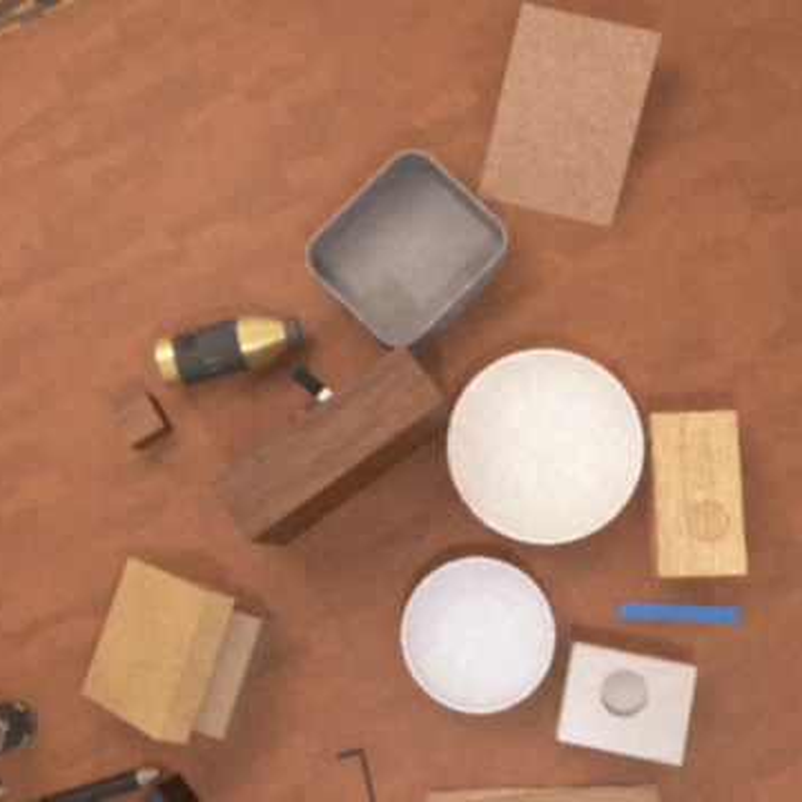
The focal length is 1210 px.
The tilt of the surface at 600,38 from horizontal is 20 deg.
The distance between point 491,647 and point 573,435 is 0.214 meters.
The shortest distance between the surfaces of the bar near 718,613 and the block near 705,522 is 0.025 meters.
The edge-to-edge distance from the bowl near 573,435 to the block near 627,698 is 0.090 meters.
